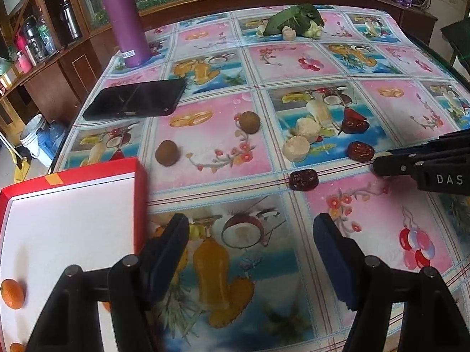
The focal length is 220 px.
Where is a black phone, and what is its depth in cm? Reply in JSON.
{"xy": [155, 97], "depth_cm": 28.1}
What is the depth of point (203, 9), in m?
0.986
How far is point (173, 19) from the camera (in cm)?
99.9
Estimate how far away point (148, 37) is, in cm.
46.4
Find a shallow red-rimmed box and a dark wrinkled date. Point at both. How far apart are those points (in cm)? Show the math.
Shallow red-rimmed box: at (84, 216), depth ~ 17.4 cm
Dark wrinkled date: at (306, 179), depth ~ 18.0 cm
Difference in the image plane ~ 22.3 cm
Depth difference = 18.0 - 17.4 = 0.6 cm
Straight-line distance = sqrt(difference in the image plane**2 + depth difference**2) = sqrt(22.3**2 + 0.6**2) = 22.3 cm
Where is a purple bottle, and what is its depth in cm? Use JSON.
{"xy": [117, 10], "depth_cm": 28.7}
